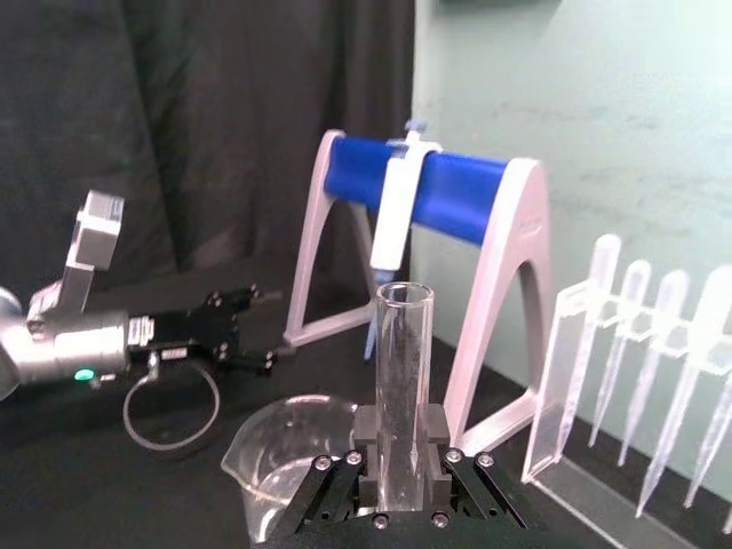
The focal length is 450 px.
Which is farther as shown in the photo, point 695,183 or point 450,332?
point 450,332

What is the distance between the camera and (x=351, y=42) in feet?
2.696

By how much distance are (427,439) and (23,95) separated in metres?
0.748

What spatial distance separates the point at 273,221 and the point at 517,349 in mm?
555

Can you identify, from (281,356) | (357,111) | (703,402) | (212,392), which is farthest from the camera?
(357,111)

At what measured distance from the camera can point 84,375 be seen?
394mm

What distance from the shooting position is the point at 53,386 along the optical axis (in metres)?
0.529

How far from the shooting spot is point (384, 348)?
135 millimetres

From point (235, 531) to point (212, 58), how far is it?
2.290ft

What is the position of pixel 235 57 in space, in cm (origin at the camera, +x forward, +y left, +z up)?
(75.8, 22.0, 36.9)

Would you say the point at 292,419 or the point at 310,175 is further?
the point at 310,175

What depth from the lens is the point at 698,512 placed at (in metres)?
0.377

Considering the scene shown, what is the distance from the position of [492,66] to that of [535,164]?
52.2 centimetres

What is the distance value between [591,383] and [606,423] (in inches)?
2.93

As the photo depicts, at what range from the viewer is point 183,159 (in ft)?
2.545

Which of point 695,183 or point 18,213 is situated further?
point 18,213

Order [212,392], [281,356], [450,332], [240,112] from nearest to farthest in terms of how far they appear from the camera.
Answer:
[281,356], [212,392], [240,112], [450,332]

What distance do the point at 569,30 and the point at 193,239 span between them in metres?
0.711

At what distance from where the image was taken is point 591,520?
1.200 feet

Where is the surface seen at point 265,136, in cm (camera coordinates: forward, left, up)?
(83.3, 18.4, 25.7)

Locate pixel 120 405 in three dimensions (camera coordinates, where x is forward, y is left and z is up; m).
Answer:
(0.502, 0.274, -0.146)

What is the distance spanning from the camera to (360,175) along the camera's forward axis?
19.64 inches

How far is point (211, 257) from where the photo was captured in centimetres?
87.3
